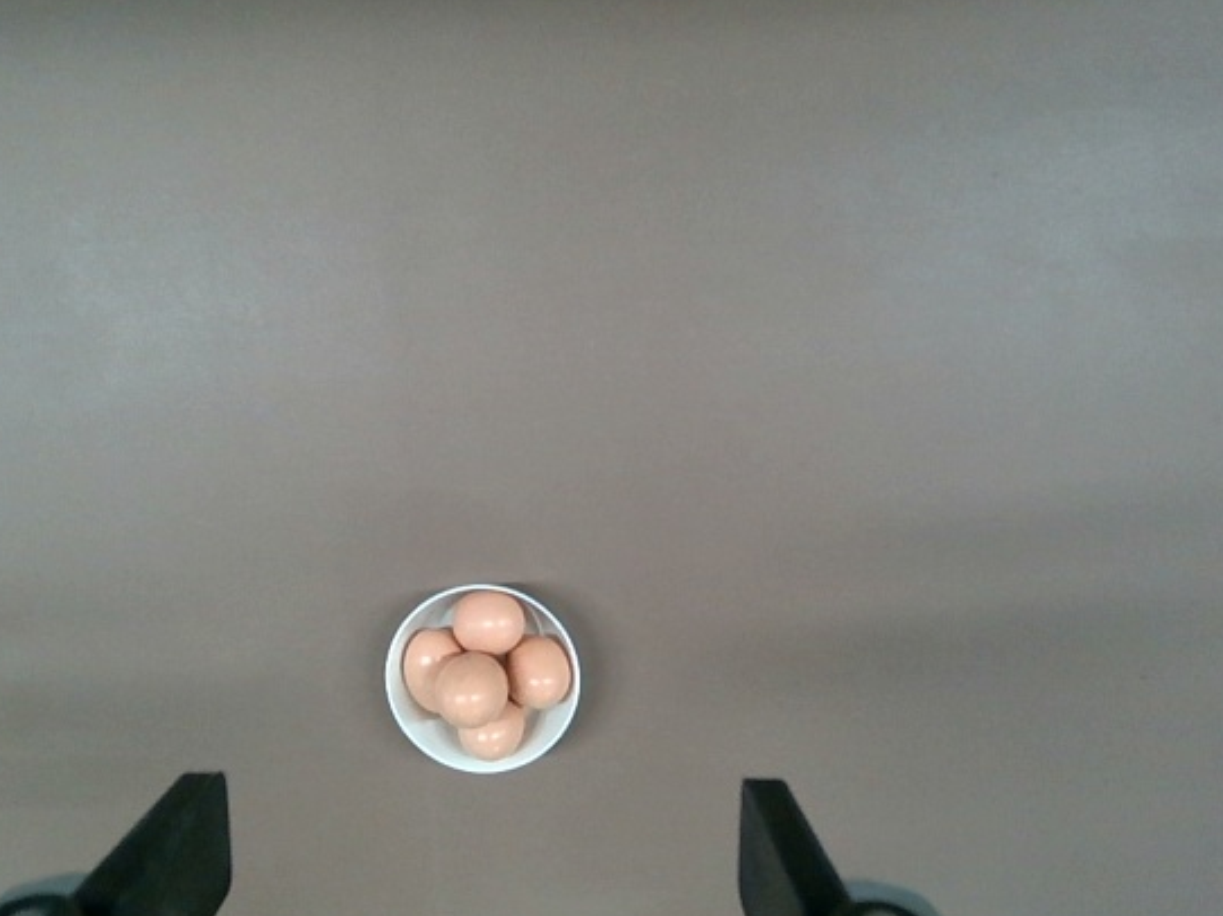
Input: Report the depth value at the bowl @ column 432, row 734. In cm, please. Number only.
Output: 54
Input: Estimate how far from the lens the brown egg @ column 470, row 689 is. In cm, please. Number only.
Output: 51
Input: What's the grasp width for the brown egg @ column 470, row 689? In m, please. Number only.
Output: 0.04
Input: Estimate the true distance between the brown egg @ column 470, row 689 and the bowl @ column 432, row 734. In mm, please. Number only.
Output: 54
